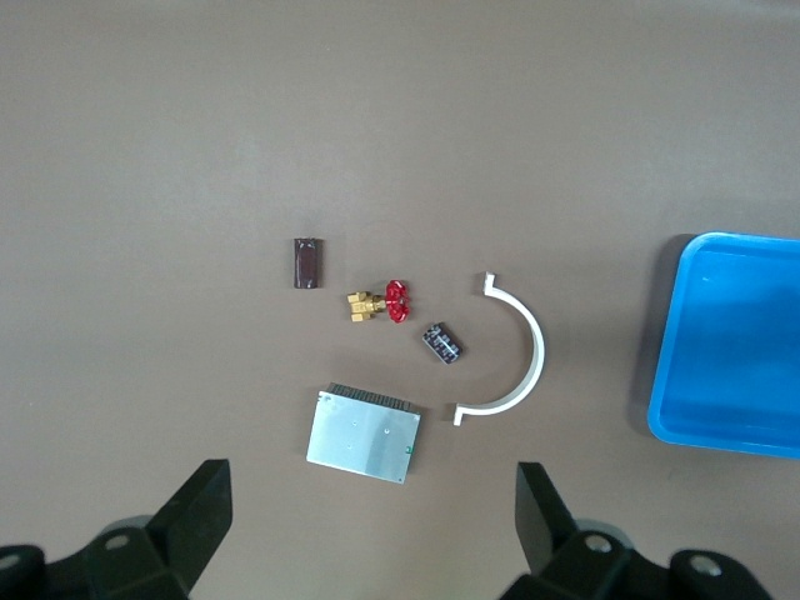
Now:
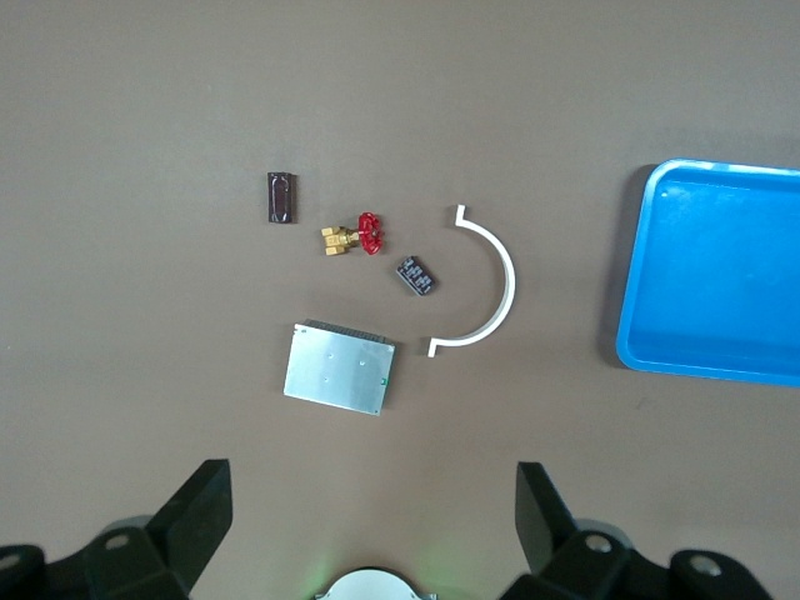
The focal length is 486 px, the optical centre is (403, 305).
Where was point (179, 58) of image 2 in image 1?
[208, 123]
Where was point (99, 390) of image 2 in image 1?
[118, 449]
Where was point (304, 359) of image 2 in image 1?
[328, 426]
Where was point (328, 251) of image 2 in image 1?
[354, 318]
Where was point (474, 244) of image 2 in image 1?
[502, 312]
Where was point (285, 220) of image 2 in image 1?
[311, 286]
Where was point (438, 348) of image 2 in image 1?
[464, 416]
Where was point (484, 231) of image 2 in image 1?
[513, 300]
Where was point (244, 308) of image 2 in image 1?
[267, 370]
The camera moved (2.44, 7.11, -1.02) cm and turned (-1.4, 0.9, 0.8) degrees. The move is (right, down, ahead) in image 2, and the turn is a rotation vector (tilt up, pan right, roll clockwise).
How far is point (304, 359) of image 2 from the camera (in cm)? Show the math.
Same point in image 1: (328, 426)
Lens distortion: small
Corrected for the turn = (328, 426) rotated by (1.4, -0.9, -0.8) degrees = (322, 415)
Parallax in y = 415 - 359 = 56 px
Pixels from centre = 415 - 305 = 110 px
Depth = (focal length · move down - pixels from centre · move ahead) / parallax = (486 · 7.11 - 110 · (-1.02)) / 56 = (3455.46 - (-112.2)) / 56 = 3567.66 / 56 = 63.7 cm
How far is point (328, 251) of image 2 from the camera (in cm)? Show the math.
Same point in image 1: (354, 318)
Lens distortion: small
Corrected for the turn = (354, 318) rotated by (1.4, -0.9, -0.8) degrees = (346, 307)
Parallax in y = 307 - 251 = 56 px
Pixels from centre = 307 - 305 = 2 px
Depth = (focal length · move down - pixels from centre · move ahead) / parallax = (486 · 7.11 - 2 · (-1.02)) / 56 = (3455.46 - (-2.04)) / 56 = 3457.5 / 56 = 61.7 cm
